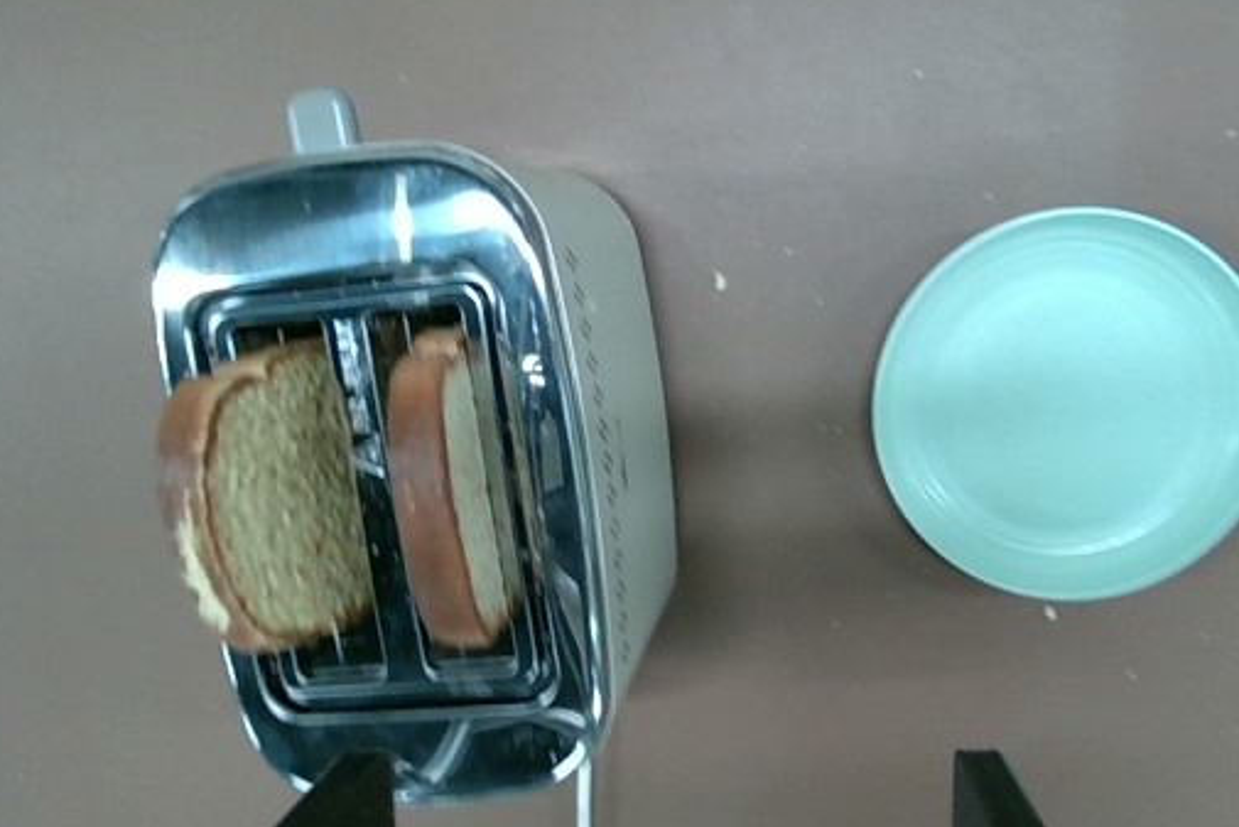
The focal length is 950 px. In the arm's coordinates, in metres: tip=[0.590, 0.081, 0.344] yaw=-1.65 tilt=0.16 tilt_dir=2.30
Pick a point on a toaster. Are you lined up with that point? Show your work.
Toaster: pixel (349, 241)
Spot straight below the gripper: (791, 390)
Error right in the picture ~ -0.142 m
Error up in the picture ~ 0.088 m
Picture right, in the arm's axes = (cos(yaw), sin(yaw)) = (cos(-1.65), sin(-1.65)) = (-0.079, -0.997)
Picture up, in the arm's axes = (-sin(yaw), cos(yaw)) = (0.997, -0.079)
Move = error right * picture right + error up * picture up = -0.142 * (-0.079, -0.997) + 0.088 * (0.997, -0.079) = (0.099, 0.135) m
Goal = tip + move = (0.590, 0.081) + (0.099, 0.135) = (0.689, 0.216) m
Distance to move = sqrt(0.099**2 + 0.135**2) = 0.167 m
Lined up (within 0.02 m)? 0.167 >= 0.02, so no
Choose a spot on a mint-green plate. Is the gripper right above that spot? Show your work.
Mint-green plate: pixel (1080, 398)
Spot straight below the gripper: (791, 390)
Error right in the picture ~ 0.150 m
Error up in the picture ~ -0.004 m
Picture right, in the arm's axes = (cos(yaw), sin(yaw)) = (cos(-1.65), sin(-1.65)) = (-0.079, -0.997)
Picture up, in the arm's axes = (-sin(yaw), cos(yaw)) = (0.997, -0.079)
Move = error right * picture right + error up * picture up = 0.150 * (-0.079, -0.997) + (-0.004) * (0.997, -0.079) = (-0.016, -0.149) m
Goal = tip + move = (0.590, 0.081) + (-0.016, -0.149) = (0.574, -0.068) m
Distance to move = sqrt((-0.016)**2 + (-0.149)**2) = 0.150 m
Lined up (within 0.02 m)? 0.150 >= 0.02, so no
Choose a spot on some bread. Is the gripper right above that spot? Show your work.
Bread: pixel (263, 511)
Spot straight below the gripper: (791, 390)
Error right in the picture ~ -0.171 m
Error up in the picture ~ -0.004 m
Picture right, in the arm's axes = (cos(yaw), sin(yaw)) = (cos(-1.65), sin(-1.65)) = (-0.079, -0.997)
Picture up, in the arm's axes = (-sin(yaw), cos(yaw)) = (0.997, -0.079)
Move = error right * picture right + error up * picture up = -0.171 * (-0.079, -0.997) + (-0.004) * (0.997, -0.079) = (0.010, 0.171) m
Goal = tip + move = (0.590, 0.081) + (0.010, 0.171) = (0.600, 0.252) m
Distance to move = sqrt(0.010**2 + 0.171**2) = 0.171 m
Lined up (within 0.02 m)? 0.171 >= 0.02, so no
